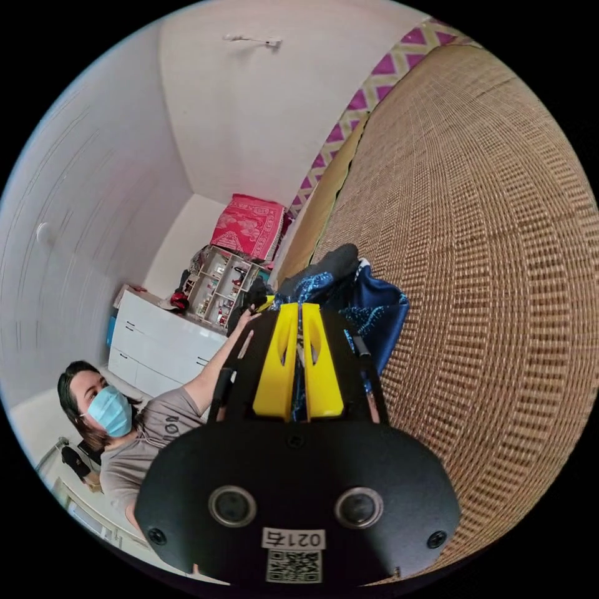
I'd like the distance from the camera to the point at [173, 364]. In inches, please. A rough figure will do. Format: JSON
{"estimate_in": 90}

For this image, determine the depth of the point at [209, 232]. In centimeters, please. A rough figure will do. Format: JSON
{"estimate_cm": 313}

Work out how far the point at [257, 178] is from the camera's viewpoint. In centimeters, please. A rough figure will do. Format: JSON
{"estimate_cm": 229}

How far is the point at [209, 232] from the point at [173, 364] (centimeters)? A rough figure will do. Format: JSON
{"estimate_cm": 259}

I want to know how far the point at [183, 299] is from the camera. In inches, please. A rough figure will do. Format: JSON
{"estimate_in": 110}

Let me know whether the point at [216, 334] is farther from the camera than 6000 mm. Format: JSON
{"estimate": false}

